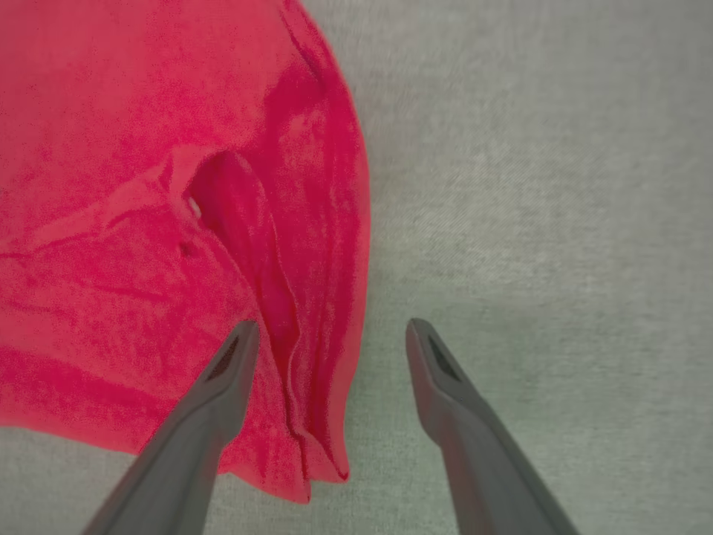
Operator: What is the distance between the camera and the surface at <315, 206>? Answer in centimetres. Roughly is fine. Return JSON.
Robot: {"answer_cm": 14}
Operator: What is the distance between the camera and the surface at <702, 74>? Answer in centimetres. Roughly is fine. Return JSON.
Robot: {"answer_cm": 15}
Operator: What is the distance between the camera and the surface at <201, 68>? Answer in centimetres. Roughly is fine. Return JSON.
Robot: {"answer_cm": 13}
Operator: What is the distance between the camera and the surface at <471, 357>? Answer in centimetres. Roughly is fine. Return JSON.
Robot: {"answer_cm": 14}
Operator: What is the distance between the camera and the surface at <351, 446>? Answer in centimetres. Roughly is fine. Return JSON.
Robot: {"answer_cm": 14}
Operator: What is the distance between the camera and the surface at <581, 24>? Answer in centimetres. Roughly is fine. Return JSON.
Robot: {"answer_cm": 15}
